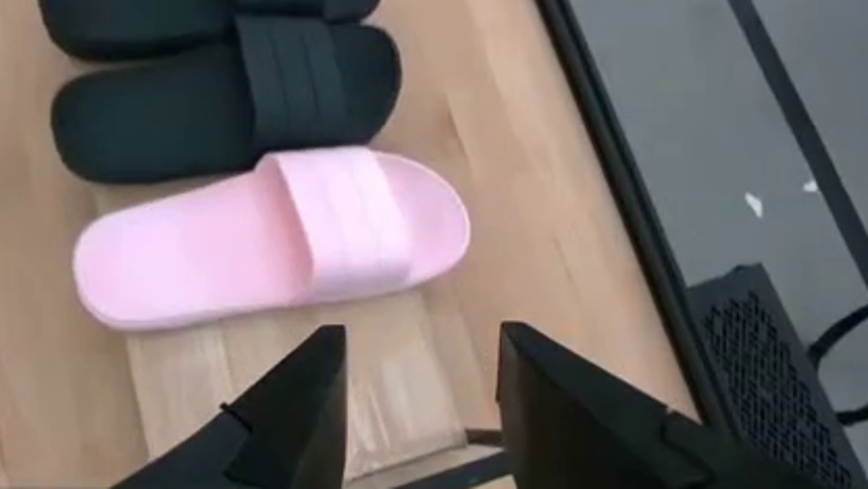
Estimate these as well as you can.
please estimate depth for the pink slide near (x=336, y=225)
It's 40.7 cm away.
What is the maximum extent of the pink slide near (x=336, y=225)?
It's about 25.4 cm long.
